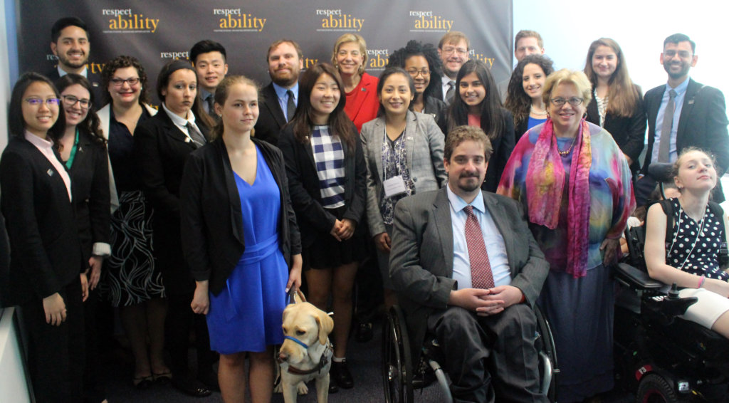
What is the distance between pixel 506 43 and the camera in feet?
15.3

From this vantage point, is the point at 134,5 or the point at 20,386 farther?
the point at 134,5

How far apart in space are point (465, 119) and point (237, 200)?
1.63 m

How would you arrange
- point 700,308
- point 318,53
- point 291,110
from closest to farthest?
point 700,308 → point 291,110 → point 318,53

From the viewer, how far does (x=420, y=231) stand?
8.23 feet

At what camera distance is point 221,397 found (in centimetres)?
301

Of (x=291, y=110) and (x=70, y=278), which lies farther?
(x=291, y=110)

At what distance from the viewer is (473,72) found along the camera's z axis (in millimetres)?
3223

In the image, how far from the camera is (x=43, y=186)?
239 cm

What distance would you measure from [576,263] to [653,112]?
163cm

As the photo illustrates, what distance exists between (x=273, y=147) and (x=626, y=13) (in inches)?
147

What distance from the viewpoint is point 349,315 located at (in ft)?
10.4

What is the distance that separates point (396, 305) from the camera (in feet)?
8.10

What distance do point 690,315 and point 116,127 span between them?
9.87ft

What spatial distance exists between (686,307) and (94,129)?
2.94 meters

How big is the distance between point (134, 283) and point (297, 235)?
1111 millimetres

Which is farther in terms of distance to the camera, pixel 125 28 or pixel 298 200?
pixel 125 28

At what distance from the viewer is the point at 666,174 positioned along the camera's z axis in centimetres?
286

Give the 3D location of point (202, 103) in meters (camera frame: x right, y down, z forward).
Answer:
(-1.00, -0.60, 3.40)

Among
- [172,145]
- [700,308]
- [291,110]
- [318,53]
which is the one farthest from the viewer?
[318,53]

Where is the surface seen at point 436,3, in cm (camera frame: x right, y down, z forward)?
(58, -161, 447)

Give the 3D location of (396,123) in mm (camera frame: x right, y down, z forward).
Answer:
(186, -447, 3160)

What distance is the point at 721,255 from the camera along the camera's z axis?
8.92 ft
